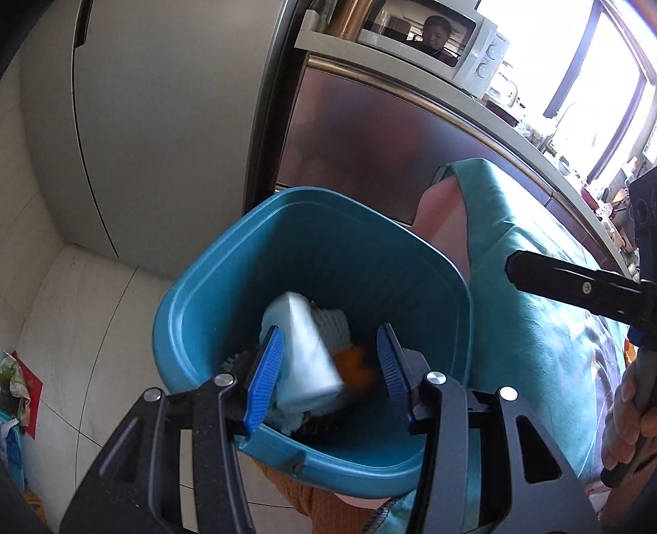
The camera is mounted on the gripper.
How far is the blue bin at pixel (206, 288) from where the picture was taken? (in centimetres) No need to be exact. Somewhere near 14 centimetres.
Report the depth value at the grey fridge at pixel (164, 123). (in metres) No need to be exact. Its depth is about 0.35 metres.
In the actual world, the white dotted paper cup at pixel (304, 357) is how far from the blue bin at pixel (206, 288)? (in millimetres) That's roughly 78 millimetres.
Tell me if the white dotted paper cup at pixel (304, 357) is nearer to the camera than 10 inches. Yes
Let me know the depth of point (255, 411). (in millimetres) Roughly 69 millimetres.
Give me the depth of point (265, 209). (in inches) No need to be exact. Close to 7 inches.
